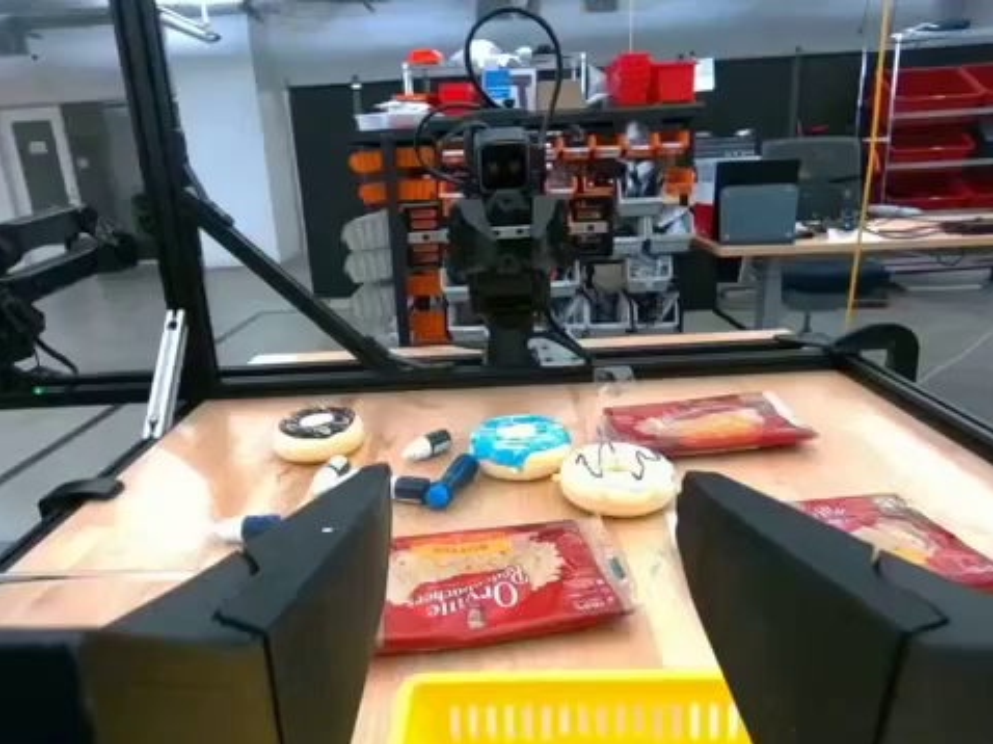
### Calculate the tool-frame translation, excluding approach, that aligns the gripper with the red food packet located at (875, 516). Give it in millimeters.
right: 249, down: 176

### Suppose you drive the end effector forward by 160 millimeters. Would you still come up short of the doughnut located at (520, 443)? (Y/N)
Y

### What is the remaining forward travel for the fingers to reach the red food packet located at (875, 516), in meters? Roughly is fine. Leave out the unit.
0.27

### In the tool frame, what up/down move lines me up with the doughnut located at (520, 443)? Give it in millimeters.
down: 184

